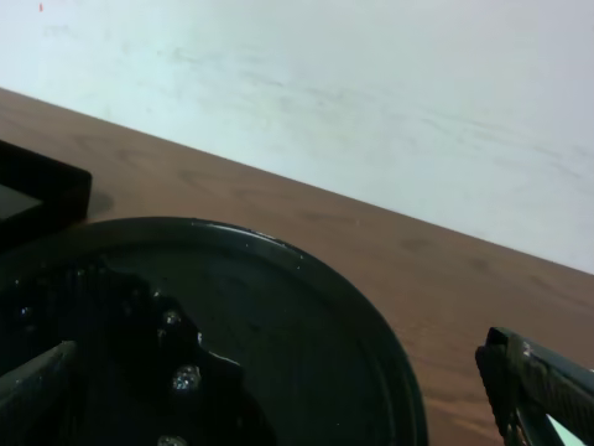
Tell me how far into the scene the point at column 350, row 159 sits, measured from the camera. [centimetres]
approx. 59.9 centimetres

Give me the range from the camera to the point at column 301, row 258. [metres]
approx. 0.417 metres

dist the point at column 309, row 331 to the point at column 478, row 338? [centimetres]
approx. 17.7 centimetres

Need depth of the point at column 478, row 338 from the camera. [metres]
approx. 0.401 metres

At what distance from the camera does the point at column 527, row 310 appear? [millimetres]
approx. 466 millimetres

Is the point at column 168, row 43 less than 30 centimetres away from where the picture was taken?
no

